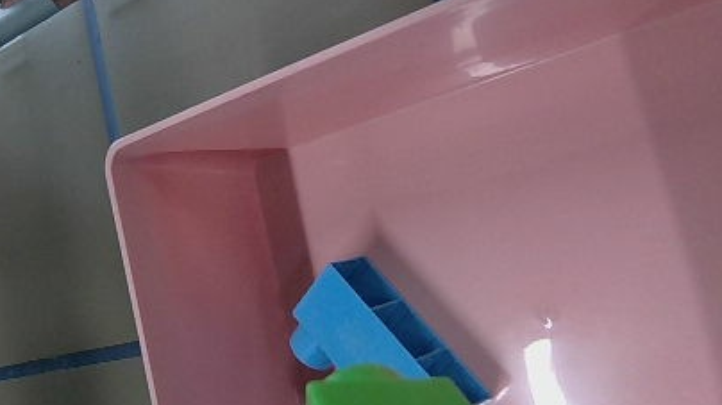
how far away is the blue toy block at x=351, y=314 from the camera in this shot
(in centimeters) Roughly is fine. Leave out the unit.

40

